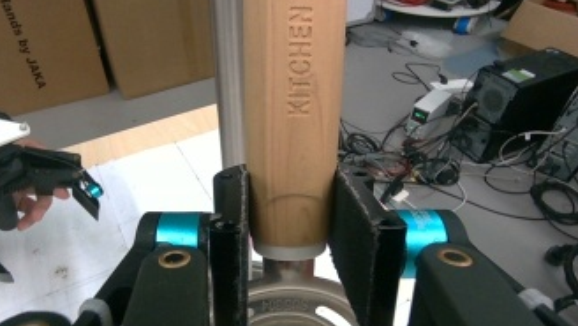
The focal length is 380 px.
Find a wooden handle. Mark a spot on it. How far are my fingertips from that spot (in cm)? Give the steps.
Where the fingertips would meet: at (280, 205), depth ≈ 11.2 cm
Wooden handle: at (293, 0), depth ≈ 8.5 cm
Ahead = object depth - fingertip depth = 8.5 - 11.2 = -2.7 cm
Right of the fingertips ≈ 0.1 cm
Down from the fingertips ≈ -4.7 cm
Total distance = √(ahead² + right² + down²) = √((-2.7)² + 0.1² + (-4.7)²) = 5.4 cm
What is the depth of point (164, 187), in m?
0.552
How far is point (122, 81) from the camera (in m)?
1.835
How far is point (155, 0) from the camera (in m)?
1.675
